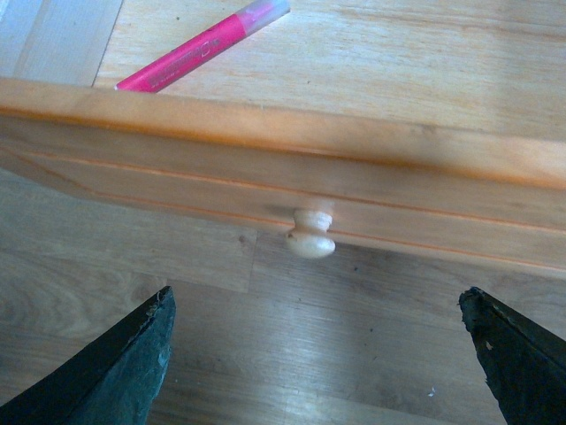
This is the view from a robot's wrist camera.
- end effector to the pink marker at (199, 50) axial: 0.18 meters
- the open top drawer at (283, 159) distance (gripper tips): 0.04 meters
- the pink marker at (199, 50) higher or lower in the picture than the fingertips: higher
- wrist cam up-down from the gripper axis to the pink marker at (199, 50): 0.05 meters up
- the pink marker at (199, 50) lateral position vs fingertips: 0.06 meters left
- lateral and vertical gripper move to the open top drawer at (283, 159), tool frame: 0.01 meters left, 0.03 meters up
